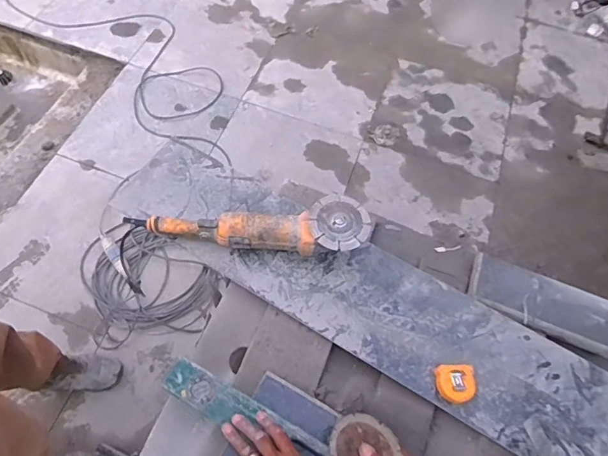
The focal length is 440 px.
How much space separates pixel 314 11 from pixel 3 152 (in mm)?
1760

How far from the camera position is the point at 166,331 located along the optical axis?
1490 mm

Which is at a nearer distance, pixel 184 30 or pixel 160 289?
pixel 160 289

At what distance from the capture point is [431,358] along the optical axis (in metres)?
0.786

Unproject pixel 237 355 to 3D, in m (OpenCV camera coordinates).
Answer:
(-0.119, 0.227, 0.785)

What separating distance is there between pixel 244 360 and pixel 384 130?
1.529 metres

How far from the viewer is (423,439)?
75.0cm

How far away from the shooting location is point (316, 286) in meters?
0.820

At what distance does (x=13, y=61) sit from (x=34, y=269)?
1.439m

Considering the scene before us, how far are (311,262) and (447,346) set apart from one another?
28.0 centimetres

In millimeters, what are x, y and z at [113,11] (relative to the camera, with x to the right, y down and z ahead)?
(-991, -1123, 2228)

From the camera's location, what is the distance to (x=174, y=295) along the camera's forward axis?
161.1 cm

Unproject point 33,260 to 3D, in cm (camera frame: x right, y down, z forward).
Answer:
(-101.0, 12.0, 158.0)

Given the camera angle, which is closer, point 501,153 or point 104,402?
point 104,402

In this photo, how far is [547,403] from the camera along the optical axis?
78.0 centimetres

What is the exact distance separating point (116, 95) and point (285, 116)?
2.591 feet

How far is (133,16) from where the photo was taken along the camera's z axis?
2.238 meters

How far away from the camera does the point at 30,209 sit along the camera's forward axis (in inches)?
66.93

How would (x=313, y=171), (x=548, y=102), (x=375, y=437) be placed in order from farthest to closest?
(x=548, y=102) > (x=313, y=171) > (x=375, y=437)

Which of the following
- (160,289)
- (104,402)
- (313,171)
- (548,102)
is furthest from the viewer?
(548,102)

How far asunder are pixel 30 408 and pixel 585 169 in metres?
2.482

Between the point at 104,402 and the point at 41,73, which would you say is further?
the point at 41,73

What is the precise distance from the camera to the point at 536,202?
1984 mm
